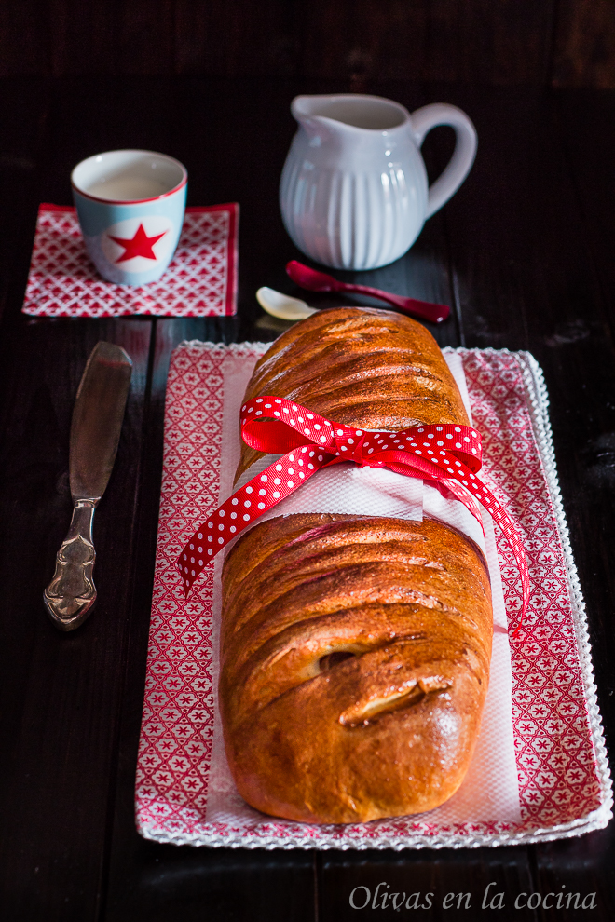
Operator: Tell me which of the loaf of bread and the ceramic cup sits nearer to the lens.
A) the loaf of bread B) the ceramic cup
Robot: A
Operator: The red and white patterned mat near 159,298 or the red polka dot ribbon, farther from camera?
A) the red and white patterned mat B) the red polka dot ribbon
Robot: A
Operator: Can you tell whether the white ceramic pitcher is broader than 20 centimetres?
A) No B) Yes
Robot: A
Operator: If I drew a straight line from the ceramic cup near 130,212 to the white ceramic pitcher near 365,177, how long would it be?
A) 14.1 centimetres B) 24.5 centimetres
Robot: A
